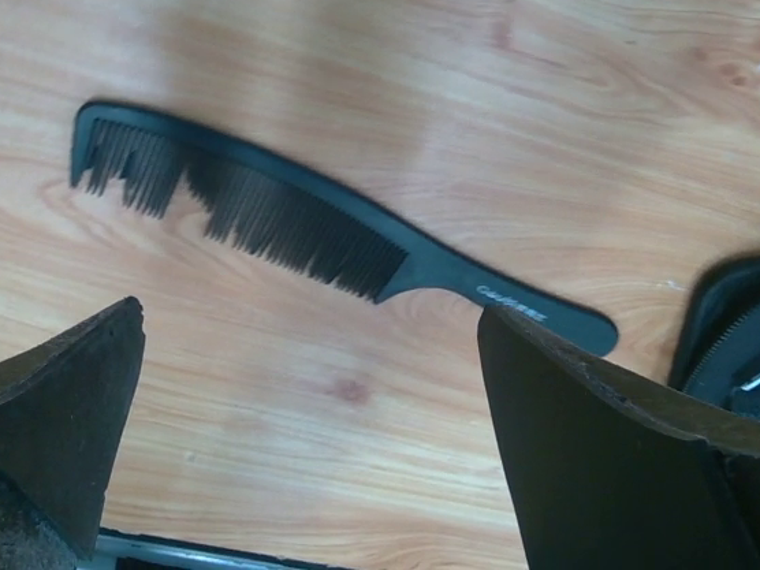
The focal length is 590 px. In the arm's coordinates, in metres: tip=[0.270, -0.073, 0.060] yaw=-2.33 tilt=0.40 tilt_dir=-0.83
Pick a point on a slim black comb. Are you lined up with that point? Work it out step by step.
Slim black comb: at (294, 218)
Where the gripper would land: (305, 225)
Gap right in the picture ≈ -0.004 m
Gap up in the picture ≈ 0.003 m
Picture right, in the arm's axes = (cos(yaw), sin(yaw)) = (cos(-2.33), sin(-2.33)) = (-0.688, -0.725)
Picture up, in the arm's axes = (-sin(yaw), cos(yaw)) = (0.725, -0.688)
Move = gap right × picture right + gap up × picture up = -0.004 × (-0.688, -0.725) + 0.003 × (0.725, -0.688) = (0.005, 0.001) m
Goal = tip + move = (0.270, -0.073) + (0.005, 0.001) = (0.275, -0.072) m
Distance to move = √(0.005² + 0.001²) = 0.005 m
Lined up (within 0.02 m)? 0.005 < 0.02, so yes
